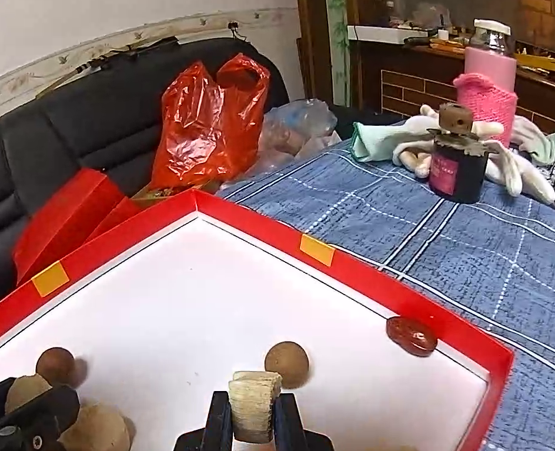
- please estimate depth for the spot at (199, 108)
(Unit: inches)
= 32.4
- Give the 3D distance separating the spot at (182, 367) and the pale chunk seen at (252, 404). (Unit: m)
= 0.089
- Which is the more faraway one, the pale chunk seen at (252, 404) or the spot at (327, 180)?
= spot at (327, 180)
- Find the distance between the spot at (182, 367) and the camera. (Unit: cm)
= 17.8
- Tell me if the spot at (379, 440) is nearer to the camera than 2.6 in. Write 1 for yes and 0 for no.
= 0
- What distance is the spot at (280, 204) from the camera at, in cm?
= 31.9
